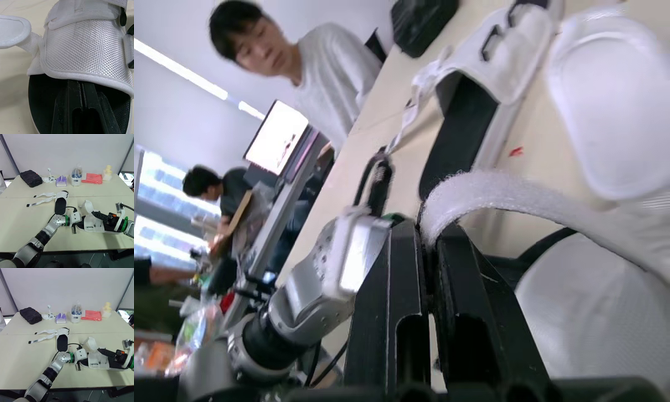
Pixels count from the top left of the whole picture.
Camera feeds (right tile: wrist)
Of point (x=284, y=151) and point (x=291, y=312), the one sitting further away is point (x=284, y=151).
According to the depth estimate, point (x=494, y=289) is 2.7 inches from the camera.
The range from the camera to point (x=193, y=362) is 12.1 inches.
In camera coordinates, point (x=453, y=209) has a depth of 3.0 inches.
